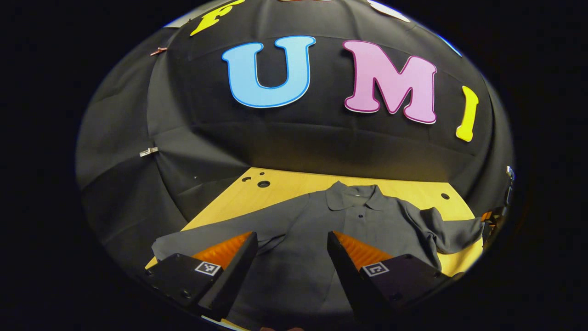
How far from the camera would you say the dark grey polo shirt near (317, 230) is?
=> about 35.6 centimetres
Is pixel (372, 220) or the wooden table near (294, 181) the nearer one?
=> pixel (372, 220)
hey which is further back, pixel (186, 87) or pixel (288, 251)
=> pixel (186, 87)
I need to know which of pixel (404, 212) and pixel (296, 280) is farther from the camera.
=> pixel (404, 212)
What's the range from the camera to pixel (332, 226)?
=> about 36.6 centimetres
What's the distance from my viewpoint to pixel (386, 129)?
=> about 41.6 centimetres
